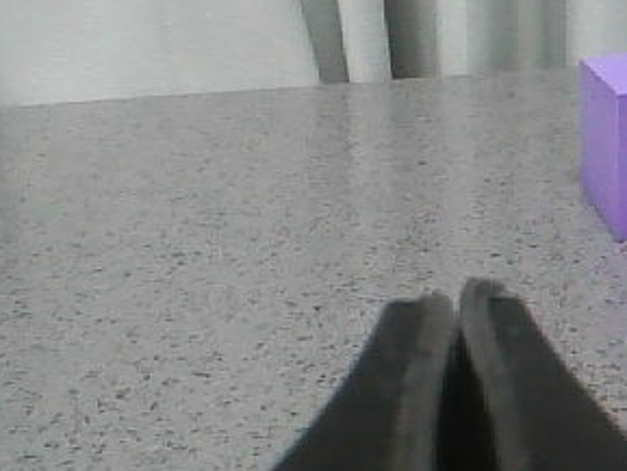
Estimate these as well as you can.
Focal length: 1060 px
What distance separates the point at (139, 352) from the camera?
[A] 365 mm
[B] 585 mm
[A] 365 mm
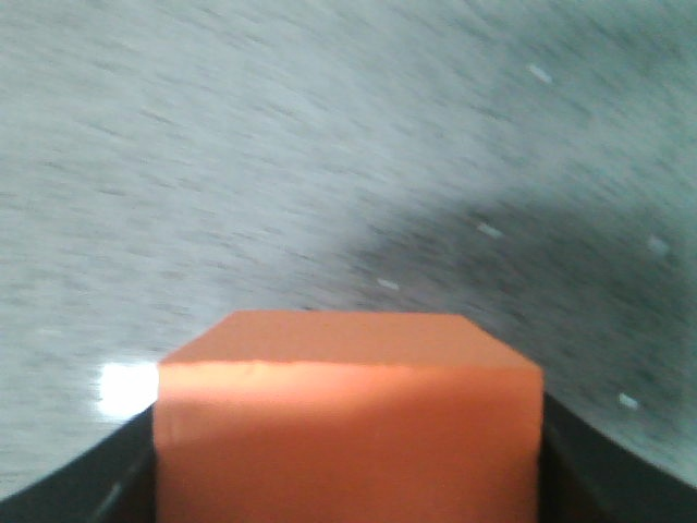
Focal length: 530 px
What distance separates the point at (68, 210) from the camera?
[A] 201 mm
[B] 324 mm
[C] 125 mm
[A] 201 mm
